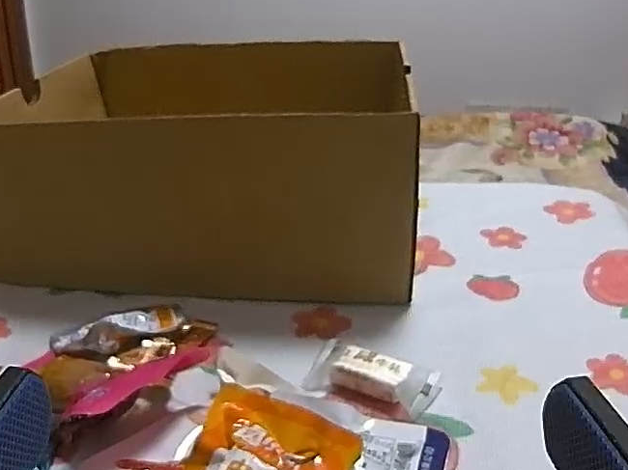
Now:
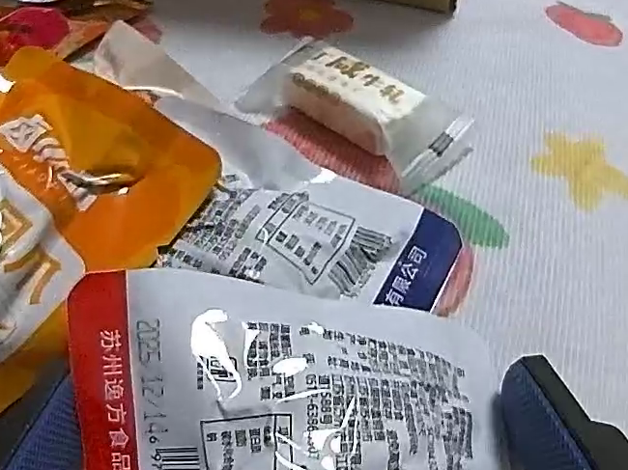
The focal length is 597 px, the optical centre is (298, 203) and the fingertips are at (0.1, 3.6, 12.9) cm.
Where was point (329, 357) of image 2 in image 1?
out of view
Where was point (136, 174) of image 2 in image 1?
[317, 451]
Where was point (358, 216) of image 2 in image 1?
[396, 437]
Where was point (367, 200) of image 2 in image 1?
[398, 429]
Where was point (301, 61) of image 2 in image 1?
[338, 357]
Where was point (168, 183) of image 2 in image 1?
[335, 454]
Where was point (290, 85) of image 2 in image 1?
[334, 372]
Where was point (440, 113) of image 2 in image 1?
[421, 373]
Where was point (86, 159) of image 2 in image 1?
[291, 447]
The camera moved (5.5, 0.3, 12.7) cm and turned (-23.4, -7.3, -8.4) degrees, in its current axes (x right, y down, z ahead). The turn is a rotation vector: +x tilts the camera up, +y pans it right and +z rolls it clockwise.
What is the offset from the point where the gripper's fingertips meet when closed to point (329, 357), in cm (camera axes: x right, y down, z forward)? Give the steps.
Match in image 1: out of view, so can't triangulate
Depth ≈ 10.1 cm
Right of the camera = (x − centre x) × depth ÷ focal length = (329 − 298) × 10.1 ÷ 597 = 0.5 cm
Down from the camera = (y − centre y) × depth ÷ focal length = (357 − 203) × 10.1 ÷ 597 = 2.6 cm
From the fingertips = (right, down, depth) − fingertips = (0.5, 2.6, 10.1) − (0.1, 3.6, 12.9) = (0.4, -1.0, -2.8) cm
Would the fingertips close on that exact spot? maybe
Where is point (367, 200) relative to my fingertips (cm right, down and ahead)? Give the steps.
Match in image 1: (398, 429)
Lens distortion: noticeable, but triangulation still works here
With the camera's turn undone = (398, 429) rotated by (23.4, 7.3, 8.4) degrees = (454, 195)
Parallax in x = 454 − 367 = 87 px
Pixels from centre = 454 − 298 = 156 px
Depth = (focal length × move right − pixels from centre × move ahead) ÷ parallax = (597 × 5.5 − 156 × 12.7) ÷ 87 = (3283.5 − 1981.2) ÷ 87 = 1302.3 ÷ 87 = 15.0 cm
Right of the camera = (x − centre x) × depth ÷ focal length = (367 − 298) × 15.0 ÷ 597 = 1.7 cm
Down from the camera = (y − centre y) × depth ÷ focal length = (200 − 203) × 15.0 ÷ 597 = -0.1 cm
From the fingertips = (right, down, depth) − fingertips = (1.7, -0.1, 15.0) − (0.1, 3.6, 12.9) = (1.6, -3.7, 2.1) cm
Would the fingertips close on that exact spot? no
